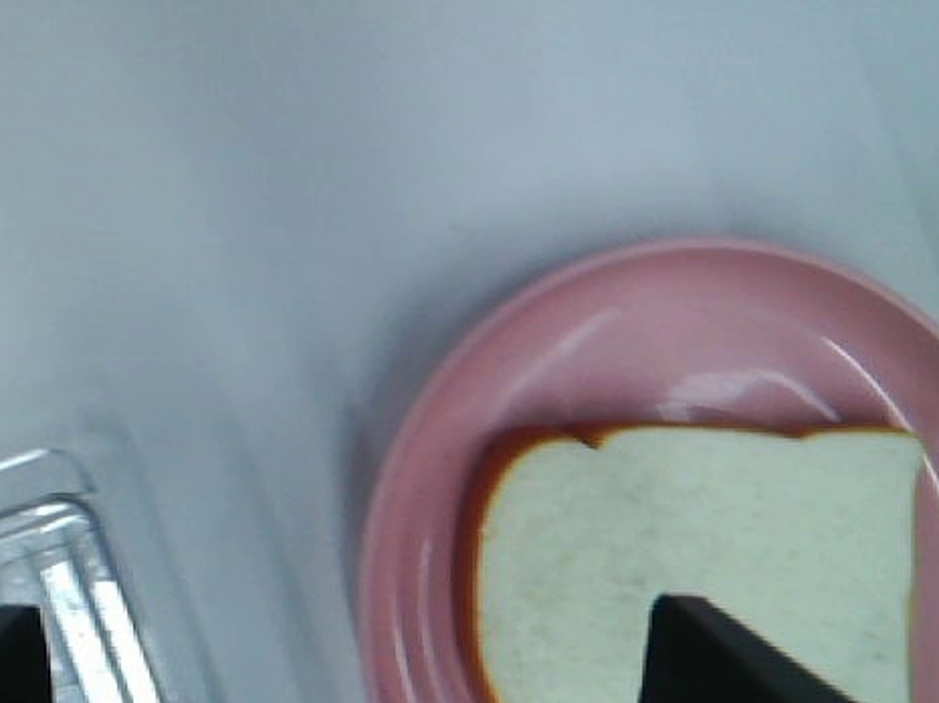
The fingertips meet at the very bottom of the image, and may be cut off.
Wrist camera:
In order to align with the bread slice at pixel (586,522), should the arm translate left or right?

right

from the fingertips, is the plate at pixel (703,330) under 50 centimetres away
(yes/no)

yes

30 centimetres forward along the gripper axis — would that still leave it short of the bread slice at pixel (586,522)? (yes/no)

no

